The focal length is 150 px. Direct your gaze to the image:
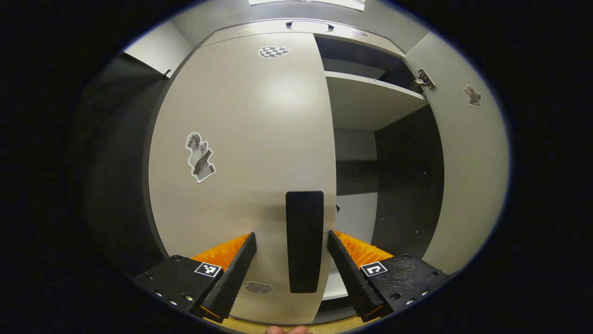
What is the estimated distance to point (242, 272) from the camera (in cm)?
8.4

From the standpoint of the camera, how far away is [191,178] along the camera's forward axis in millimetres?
139

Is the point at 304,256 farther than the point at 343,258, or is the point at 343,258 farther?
the point at 304,256

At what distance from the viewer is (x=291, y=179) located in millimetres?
144

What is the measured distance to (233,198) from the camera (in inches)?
5.54

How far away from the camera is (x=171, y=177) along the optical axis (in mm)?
136

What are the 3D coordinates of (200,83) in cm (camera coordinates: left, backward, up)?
(13.5, -14.3, 13.7)

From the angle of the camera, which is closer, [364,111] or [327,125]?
[327,125]

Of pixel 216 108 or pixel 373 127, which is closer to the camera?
pixel 216 108

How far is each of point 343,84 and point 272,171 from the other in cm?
19.7

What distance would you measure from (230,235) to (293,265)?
78mm

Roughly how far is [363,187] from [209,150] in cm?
46.6

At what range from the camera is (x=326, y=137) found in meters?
0.146

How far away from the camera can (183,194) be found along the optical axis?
13.7 centimetres

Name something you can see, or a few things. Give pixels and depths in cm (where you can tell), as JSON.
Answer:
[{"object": "stickers", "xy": [200, 156], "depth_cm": 14.0}, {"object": "hinge", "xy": [424, 79]}]

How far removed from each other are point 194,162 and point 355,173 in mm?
449

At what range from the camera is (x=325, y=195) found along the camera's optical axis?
0.144 m

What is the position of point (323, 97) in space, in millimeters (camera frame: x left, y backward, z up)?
(-32, -148, 92)
